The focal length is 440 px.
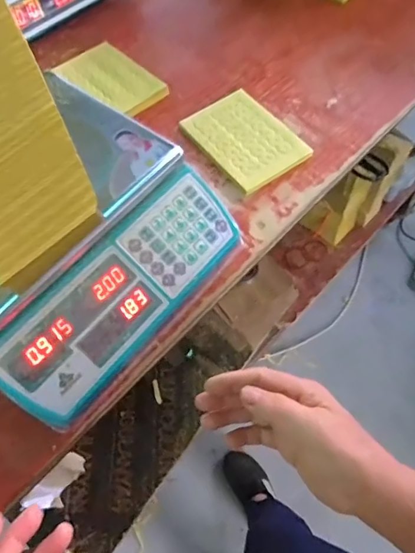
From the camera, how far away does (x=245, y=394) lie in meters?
0.338

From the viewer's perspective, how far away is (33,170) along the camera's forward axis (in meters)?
0.366

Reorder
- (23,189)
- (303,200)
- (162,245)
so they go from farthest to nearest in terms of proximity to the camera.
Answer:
(303,200), (162,245), (23,189)

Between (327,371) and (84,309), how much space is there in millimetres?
1056

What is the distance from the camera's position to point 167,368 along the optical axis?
3.347 feet

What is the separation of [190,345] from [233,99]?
1.880 feet

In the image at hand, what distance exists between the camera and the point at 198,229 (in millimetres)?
497

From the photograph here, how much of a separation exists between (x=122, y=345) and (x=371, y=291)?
1.172 meters

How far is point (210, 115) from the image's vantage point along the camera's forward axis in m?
0.639

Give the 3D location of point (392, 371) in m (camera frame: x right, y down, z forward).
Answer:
(0.545, 0.278, 1.305)

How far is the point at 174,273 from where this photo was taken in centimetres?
48.0

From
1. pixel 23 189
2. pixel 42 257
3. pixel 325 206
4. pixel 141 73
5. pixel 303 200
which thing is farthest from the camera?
pixel 325 206

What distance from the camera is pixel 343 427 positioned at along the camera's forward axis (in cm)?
31.9

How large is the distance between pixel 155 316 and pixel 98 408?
0.109m

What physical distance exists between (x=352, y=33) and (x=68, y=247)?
2.002ft

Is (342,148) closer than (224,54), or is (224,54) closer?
(342,148)

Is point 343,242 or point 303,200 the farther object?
point 343,242

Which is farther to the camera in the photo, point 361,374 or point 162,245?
point 361,374

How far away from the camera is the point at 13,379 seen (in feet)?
1.339

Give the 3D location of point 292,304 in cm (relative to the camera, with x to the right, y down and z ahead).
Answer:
(20.4, 6.8, 107.1)

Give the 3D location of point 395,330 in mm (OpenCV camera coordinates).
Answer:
(586, 168, 1380)

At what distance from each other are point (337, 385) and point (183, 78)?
0.998 meters

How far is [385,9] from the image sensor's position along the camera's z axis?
0.759 m
